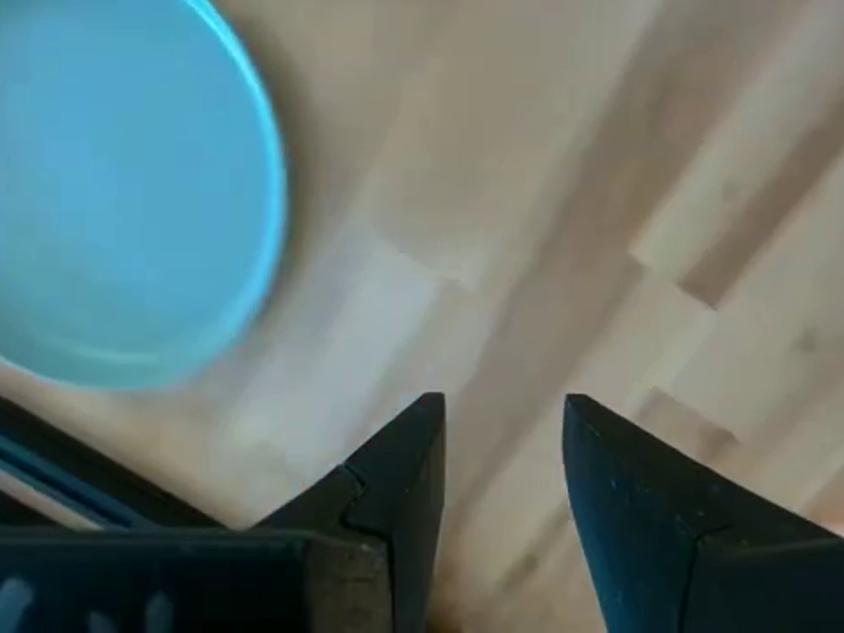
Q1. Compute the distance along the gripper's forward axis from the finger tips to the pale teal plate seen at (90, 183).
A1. I'd say 5.9 inches.

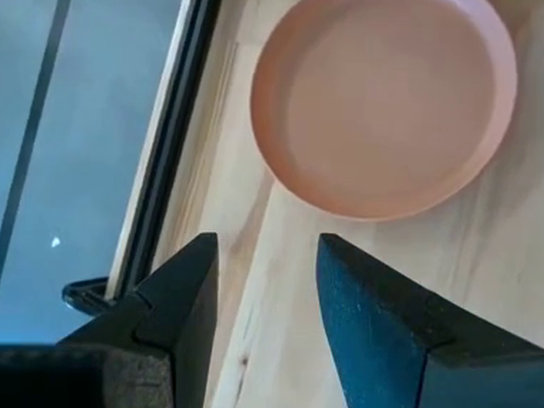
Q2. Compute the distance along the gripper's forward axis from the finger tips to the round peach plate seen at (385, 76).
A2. I'd say 10.0 inches.

